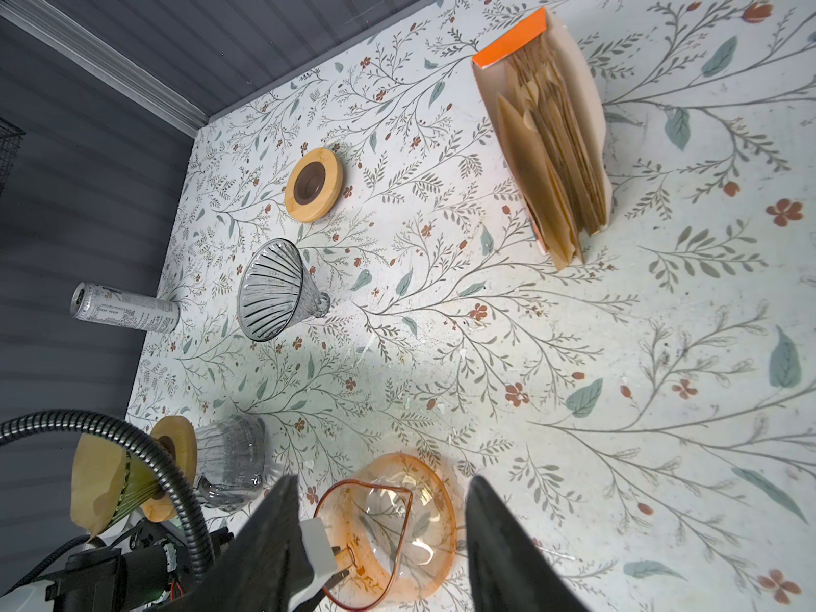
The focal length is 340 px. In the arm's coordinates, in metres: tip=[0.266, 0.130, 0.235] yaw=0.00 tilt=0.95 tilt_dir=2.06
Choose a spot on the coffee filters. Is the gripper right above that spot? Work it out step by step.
Coffee filters: pixel (557, 158)
Spot straight below the gripper: (536, 448)
Gap right in the picture ≈ 0.055 m
Gap up in the picture ≈ 0.184 m
Picture right, in the arm's axes = (cos(yaw), sin(yaw)) = (cos(0.00), sin(0.00)) = (1.000, 0.000)
Picture up, in the arm's axes = (-sin(yaw), cos(yaw)) = (0.000, 1.000)
Move = gap right * picture right + gap up * picture up = 0.055 * (1.000, 0.000) + 0.184 * (0.000, 1.000) = (0.055, 0.184) m
Goal = tip + move = (0.266, 0.130) + (0.055, 0.184) = (0.321, 0.314) m
Distance to move = sqrt(0.055^2 + 0.184^2) = 0.192 m
Lined up (within 0.02 m)? 0.192 >= 0.02, so no
